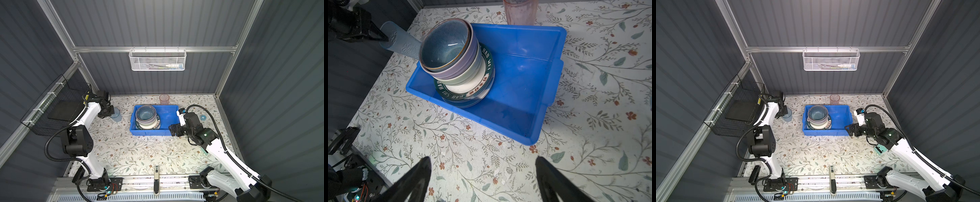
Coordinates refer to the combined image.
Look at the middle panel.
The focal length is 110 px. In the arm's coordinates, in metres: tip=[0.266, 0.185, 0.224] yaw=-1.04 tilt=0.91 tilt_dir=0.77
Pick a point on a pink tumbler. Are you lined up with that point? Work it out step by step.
Pink tumbler: at (521, 12)
Going straight down, the gripper lands at: (508, 154)
Gap right in the image ≈ 0.066 m
Gap up in the image ≈ 0.281 m
Image right, in the arm's axes = (cos(yaw), sin(yaw)) = (cos(-1.04), sin(-1.04)) = (0.506, -0.862)
Image up, in the arm's axes = (-sin(yaw), cos(yaw)) = (0.862, 0.506)
Move = gap right · image right + gap up · image up = 0.066 · (0.506, -0.862) + 0.281 · (0.862, 0.506) = (0.276, 0.085) m
Goal = tip + move = (0.266, 0.185) + (0.276, 0.085) = (0.542, 0.270) m
Distance to move = √(0.276² + 0.085²) = 0.289 m
Lined up (within 0.02 m)? 0.289 ≥ 0.02, so no
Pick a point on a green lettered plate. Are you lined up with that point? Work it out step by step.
Green lettered plate: at (479, 91)
Going straight down, the gripper lands at: (508, 154)
Gap right in the image ≈ -0.059 m
Gap up in the image ≈ 0.147 m
Image right, in the arm's axes = (cos(yaw), sin(yaw)) = (cos(-1.04), sin(-1.04)) = (0.506, -0.862)
Image up, in the arm's axes = (-sin(yaw), cos(yaw)) = (0.862, 0.506)
Move = gap right · image right + gap up · image up = -0.059 · (0.506, -0.862) + 0.147 · (0.862, 0.506) = (0.097, 0.125) m
Goal = tip + move = (0.266, 0.185) + (0.097, 0.125) = (0.363, 0.310) m
Distance to move = √(0.097² + 0.125²) = 0.158 m
Lined up (within 0.02 m)? 0.158 ≥ 0.02, so no
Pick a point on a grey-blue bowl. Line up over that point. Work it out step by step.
Grey-blue bowl: at (445, 47)
Going straight down, the gripper lands at: (508, 154)
Gap right in the image ≈ -0.149 m
Gap up in the image ≈ 0.274 m
Image right, in the arm's axes = (cos(yaw), sin(yaw)) = (cos(-1.04), sin(-1.04)) = (0.506, -0.862)
Image up, in the arm's axes = (-sin(yaw), cos(yaw)) = (0.862, 0.506)
Move = gap right · image right + gap up · image up = -0.149 · (0.506, -0.862) + 0.274 · (0.862, 0.506) = (0.161, 0.267) m
Goal = tip + move = (0.266, 0.185) + (0.161, 0.267) = (0.427, 0.452) m
Distance to move = √(0.161² + 0.267²) = 0.312 m
Lined up before moving (within 0.02 m)? 0.312 ≥ 0.02, so no
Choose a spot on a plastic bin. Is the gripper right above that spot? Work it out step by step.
Plastic bin: at (521, 79)
Going straight down, the gripper lands at: (508, 154)
Gap right in the image ≈ 0.054 m
Gap up in the image ≈ 0.187 m
Image right, in the arm's axes = (cos(yaw), sin(yaw)) = (cos(-1.04), sin(-1.04)) = (0.506, -0.862)
Image up, in the arm's axes = (-sin(yaw), cos(yaw)) = (0.862, 0.506)
Move = gap right · image right + gap up · image up = 0.054 · (0.506, -0.862) + 0.187 · (0.862, 0.506) = (0.189, 0.048) m
Goal = tip + move = (0.266, 0.185) + (0.189, 0.048) = (0.455, 0.233) m
Distance to move = √(0.189² + 0.048²) = 0.195 m
Lined up (within 0.02 m)? 0.195 ≥ 0.02, so no
